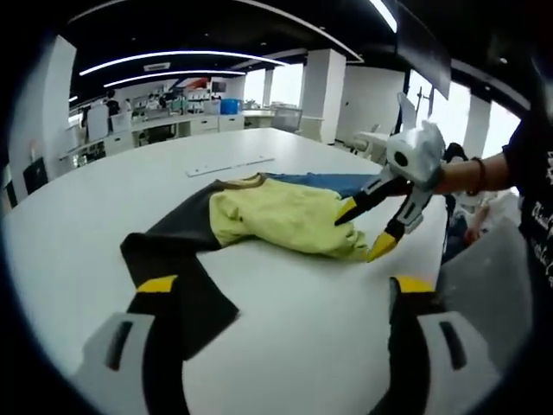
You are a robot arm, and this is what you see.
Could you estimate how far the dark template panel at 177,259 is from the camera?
213 mm
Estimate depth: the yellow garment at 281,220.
273 mm
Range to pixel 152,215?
287 mm
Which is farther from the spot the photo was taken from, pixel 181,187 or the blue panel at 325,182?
the blue panel at 325,182
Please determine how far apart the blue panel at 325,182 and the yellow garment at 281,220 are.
252 mm
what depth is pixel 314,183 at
469 mm
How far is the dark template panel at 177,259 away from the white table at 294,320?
172 mm
